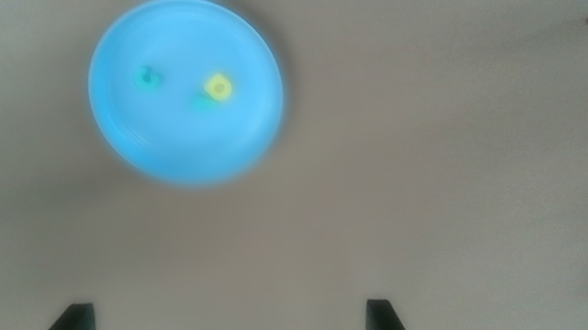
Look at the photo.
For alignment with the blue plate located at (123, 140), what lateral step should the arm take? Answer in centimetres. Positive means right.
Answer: -14.0
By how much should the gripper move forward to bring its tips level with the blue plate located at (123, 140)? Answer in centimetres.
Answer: 33.4
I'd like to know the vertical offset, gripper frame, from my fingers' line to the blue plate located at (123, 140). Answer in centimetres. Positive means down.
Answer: -3.2
